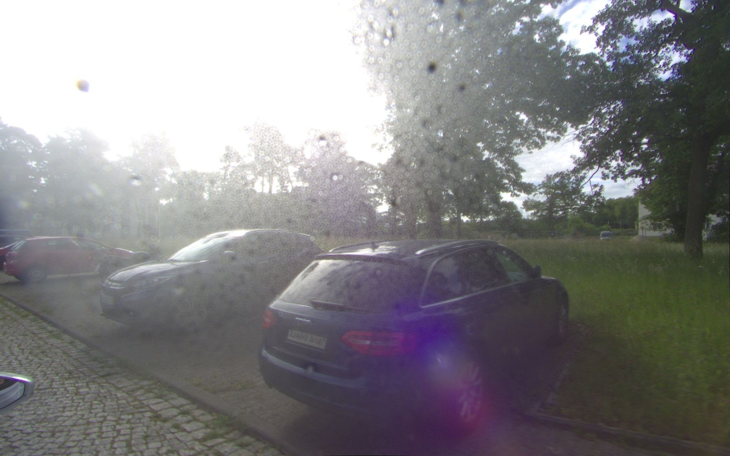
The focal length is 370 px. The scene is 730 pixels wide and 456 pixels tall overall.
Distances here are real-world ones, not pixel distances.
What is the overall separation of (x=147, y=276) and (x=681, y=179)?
45718 mm

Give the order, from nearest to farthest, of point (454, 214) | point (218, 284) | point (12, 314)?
point (218, 284)
point (12, 314)
point (454, 214)

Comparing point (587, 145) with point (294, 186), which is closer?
point (587, 145)

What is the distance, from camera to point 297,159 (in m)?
64.4

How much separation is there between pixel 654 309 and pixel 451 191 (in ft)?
95.1

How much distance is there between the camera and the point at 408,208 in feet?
79.0

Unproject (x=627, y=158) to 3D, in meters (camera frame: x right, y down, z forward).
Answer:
(13.37, -3.74, 19.04)

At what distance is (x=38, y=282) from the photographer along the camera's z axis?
12.0 meters

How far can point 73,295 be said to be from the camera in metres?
9.37

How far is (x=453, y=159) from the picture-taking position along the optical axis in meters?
30.9

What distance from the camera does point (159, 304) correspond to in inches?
214

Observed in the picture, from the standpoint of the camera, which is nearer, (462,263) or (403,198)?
(462,263)

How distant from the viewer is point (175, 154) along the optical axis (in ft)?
191

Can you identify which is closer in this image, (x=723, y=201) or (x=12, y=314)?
(x=12, y=314)

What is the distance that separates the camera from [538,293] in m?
4.03

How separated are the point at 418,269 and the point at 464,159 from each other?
111 feet

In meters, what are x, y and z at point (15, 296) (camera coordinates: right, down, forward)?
(-8.68, 1.46, 9.26)

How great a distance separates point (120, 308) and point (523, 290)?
557 cm

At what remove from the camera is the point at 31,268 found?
1208 centimetres

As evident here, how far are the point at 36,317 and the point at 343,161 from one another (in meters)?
52.9

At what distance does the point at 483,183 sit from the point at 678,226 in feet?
72.7

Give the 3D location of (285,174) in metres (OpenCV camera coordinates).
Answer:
(-14.15, -10.16, 65.79)

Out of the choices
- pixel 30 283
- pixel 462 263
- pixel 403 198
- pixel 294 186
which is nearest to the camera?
pixel 462 263
